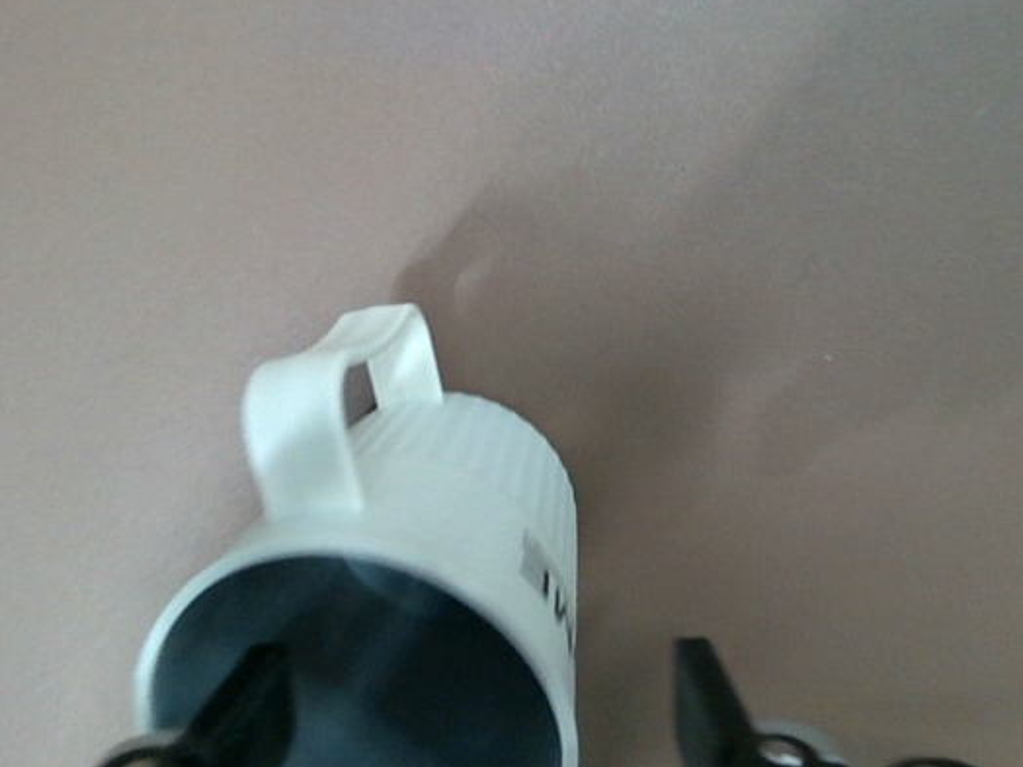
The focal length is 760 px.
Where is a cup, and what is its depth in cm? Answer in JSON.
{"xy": [407, 557], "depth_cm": 12.5}
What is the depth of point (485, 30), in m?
0.184
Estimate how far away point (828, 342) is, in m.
0.197
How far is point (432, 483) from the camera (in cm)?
15.0
